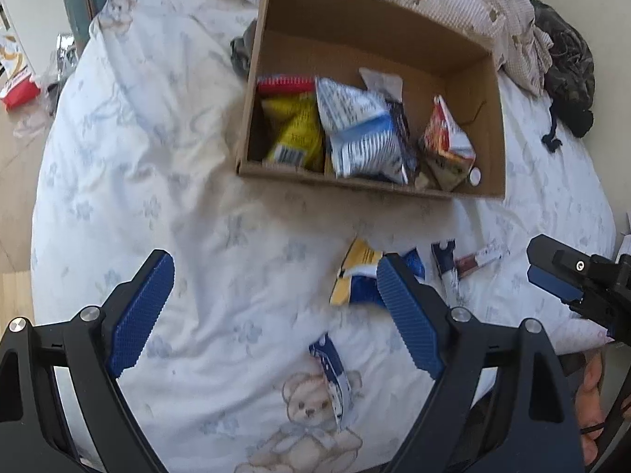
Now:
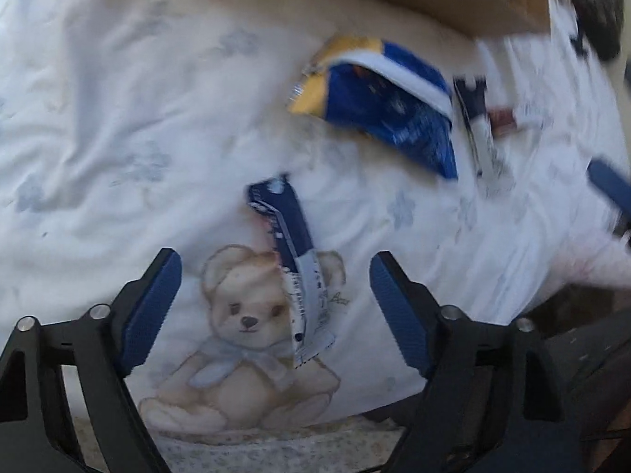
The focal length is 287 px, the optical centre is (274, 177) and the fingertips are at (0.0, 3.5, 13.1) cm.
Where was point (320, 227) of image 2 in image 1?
[347, 358]
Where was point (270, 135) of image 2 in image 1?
[317, 310]
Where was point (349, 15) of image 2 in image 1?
[362, 217]
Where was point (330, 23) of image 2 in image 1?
[349, 226]
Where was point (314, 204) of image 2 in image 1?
[343, 347]
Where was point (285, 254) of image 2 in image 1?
[330, 375]
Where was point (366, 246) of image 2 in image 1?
[373, 365]
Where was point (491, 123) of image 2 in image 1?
[458, 270]
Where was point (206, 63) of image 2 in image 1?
[275, 267]
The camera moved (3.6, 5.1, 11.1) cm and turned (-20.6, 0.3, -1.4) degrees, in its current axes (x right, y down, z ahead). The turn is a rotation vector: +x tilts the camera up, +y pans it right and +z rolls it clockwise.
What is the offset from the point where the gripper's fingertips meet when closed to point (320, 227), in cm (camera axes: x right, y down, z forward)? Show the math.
In image 1: (347, 358)
Lens distortion: too large to triangulate
Depth by eye ≈ 14.2 cm
Right of the camera = (x - centre x) × depth / focal length = (320 - 274) × 14.2 / 287 = 2.3 cm
Down from the camera = (y - centre y) × depth / focal length = (227 - 177) × 14.2 / 287 = 2.5 cm
From the fingertips = (right, down, depth) - fingertips = (2.3, 2.5, 14.2) - (0.0, 3.5, 13.1) = (2.3, -1.0, 1.1) cm
Is that point where the fingertips would close? maybe
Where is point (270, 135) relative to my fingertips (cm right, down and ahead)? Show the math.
In image 1: (317, 310)
Lens distortion: too large to triangulate
Depth by eye ≈ 14.6 cm
Right of the camera = (x - centre x) × depth / focal length = (270 - 274) × 14.6 / 287 = -0.2 cm
Down from the camera = (y - centre y) × depth / focal length = (135 - 177) × 14.6 / 287 = -2.1 cm
From the fingertips = (right, down, depth) - fingertips = (-0.2, -2.1, 14.6) - (0.0, 3.5, 13.1) = (-0.2, -5.6, 1.5) cm
Is that point where the fingertips would close? no
